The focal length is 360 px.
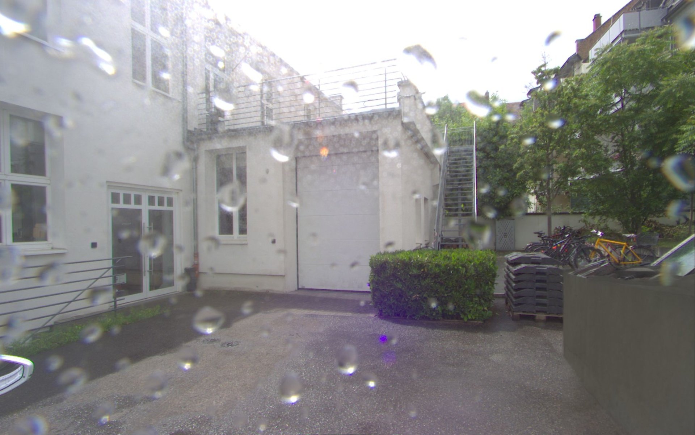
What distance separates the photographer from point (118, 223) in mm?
10739

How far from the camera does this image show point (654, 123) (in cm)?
1097

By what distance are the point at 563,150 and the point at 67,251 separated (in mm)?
14888

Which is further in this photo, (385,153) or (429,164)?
(429,164)

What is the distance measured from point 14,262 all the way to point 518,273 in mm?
8221

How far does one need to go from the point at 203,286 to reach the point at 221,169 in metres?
3.18

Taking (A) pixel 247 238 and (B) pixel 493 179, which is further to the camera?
(B) pixel 493 179

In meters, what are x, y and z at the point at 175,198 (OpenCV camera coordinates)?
(-4.51, -0.64, 9.27)

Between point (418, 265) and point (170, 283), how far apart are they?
6.95 metres

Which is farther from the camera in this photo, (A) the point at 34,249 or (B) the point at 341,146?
(B) the point at 341,146

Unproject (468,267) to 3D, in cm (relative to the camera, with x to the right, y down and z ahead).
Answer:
(189, 66, 557)

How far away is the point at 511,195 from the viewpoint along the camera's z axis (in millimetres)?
16837

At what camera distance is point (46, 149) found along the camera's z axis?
6.69 meters

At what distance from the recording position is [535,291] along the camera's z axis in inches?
214

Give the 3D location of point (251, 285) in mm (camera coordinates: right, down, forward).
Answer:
(-2495, 1512, 9156)

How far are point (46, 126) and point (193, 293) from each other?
4.55 meters

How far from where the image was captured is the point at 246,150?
9563 millimetres

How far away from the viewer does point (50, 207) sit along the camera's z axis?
676 cm

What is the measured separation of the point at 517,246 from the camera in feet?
56.7

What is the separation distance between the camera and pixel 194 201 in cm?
965

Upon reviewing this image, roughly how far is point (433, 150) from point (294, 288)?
5953mm

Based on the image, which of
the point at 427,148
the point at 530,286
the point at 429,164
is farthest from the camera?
the point at 429,164

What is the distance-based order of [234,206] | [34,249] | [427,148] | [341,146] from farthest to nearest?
[234,206]
[427,148]
[341,146]
[34,249]
